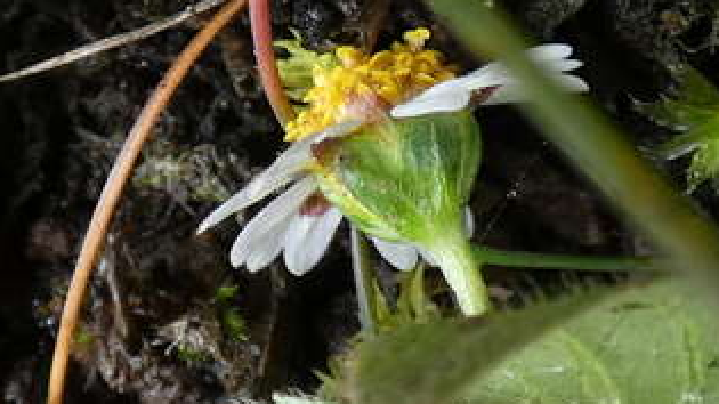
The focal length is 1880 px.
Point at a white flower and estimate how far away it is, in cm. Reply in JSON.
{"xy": [307, 199], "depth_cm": 5.7}
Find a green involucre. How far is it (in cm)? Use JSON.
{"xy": [407, 176], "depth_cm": 5.3}
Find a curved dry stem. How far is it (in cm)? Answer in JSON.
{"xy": [101, 231], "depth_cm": 6.0}
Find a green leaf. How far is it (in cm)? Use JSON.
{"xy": [578, 389], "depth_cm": 5.1}
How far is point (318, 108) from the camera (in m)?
0.055
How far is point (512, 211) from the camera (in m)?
0.061
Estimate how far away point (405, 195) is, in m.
0.053
